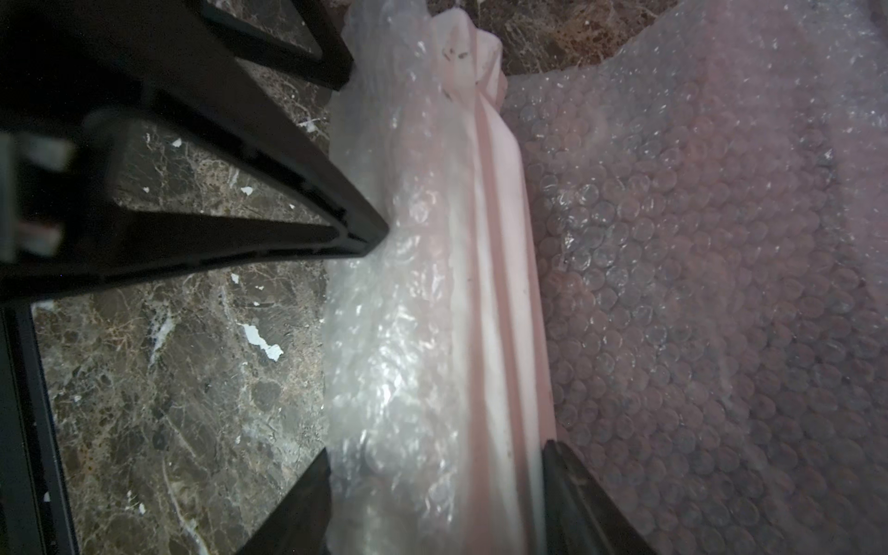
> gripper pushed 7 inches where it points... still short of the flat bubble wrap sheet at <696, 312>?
No.
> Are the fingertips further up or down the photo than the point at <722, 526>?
Up.
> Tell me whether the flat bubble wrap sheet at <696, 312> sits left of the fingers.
No.
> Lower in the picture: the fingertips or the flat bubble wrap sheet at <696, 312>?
The fingertips.
